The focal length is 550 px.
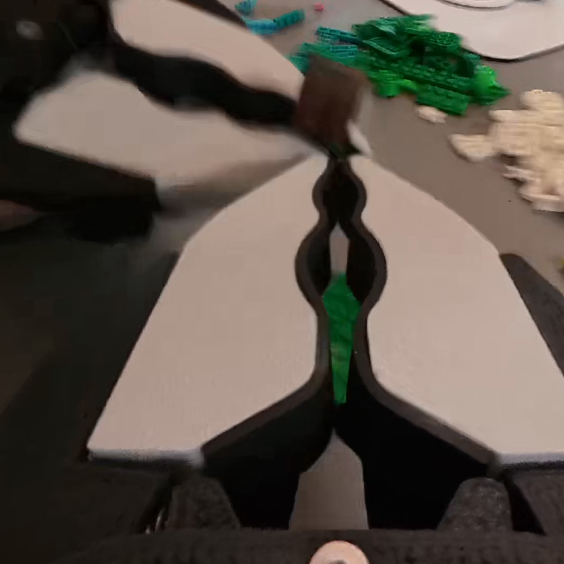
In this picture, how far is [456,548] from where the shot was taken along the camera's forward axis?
0.181ft

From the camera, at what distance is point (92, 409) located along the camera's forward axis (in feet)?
0.249

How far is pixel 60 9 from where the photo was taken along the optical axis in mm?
162

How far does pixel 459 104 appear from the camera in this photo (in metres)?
0.317

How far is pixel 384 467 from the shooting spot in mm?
81

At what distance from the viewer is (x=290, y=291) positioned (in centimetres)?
8.9

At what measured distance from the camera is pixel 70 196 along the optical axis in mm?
148

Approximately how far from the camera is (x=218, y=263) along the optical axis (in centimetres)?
9.6
